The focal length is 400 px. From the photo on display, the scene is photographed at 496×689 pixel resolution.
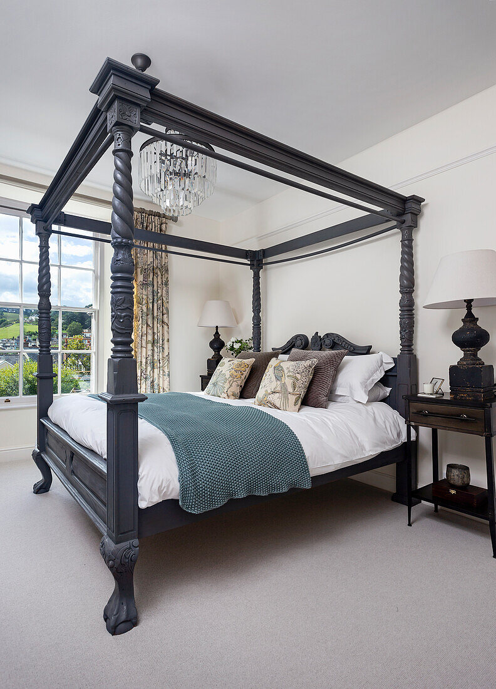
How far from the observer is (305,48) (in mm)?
2348

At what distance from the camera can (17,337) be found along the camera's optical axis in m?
3.99

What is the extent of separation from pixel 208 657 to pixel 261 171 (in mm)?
2052

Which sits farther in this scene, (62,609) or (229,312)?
(229,312)

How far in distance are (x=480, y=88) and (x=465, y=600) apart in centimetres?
298

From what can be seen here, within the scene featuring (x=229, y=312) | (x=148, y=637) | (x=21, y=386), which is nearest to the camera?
(x=148, y=637)

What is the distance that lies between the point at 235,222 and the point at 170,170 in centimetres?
230

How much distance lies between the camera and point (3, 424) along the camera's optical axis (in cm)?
378

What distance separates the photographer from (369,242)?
340cm

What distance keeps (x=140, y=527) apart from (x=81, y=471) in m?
0.62

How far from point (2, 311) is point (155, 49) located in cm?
280

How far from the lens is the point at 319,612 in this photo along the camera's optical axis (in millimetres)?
1671

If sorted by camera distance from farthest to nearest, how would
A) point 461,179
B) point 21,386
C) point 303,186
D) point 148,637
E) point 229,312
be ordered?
point 229,312
point 21,386
point 461,179
point 303,186
point 148,637

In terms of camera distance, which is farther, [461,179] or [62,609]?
[461,179]

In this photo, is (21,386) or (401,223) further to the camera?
(21,386)

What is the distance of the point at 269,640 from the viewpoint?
1.51m

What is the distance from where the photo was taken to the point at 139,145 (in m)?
3.42

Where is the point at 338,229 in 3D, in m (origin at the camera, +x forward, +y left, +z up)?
(3.41, -0.76, 0.97)

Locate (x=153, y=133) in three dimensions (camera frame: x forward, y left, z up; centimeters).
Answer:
(175, 41, 91)

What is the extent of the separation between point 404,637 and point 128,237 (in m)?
1.88

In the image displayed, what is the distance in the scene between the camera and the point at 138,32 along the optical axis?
2.22m

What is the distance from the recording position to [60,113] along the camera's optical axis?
9.81 feet

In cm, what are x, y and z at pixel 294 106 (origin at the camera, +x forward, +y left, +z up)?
(290, -33, 171)
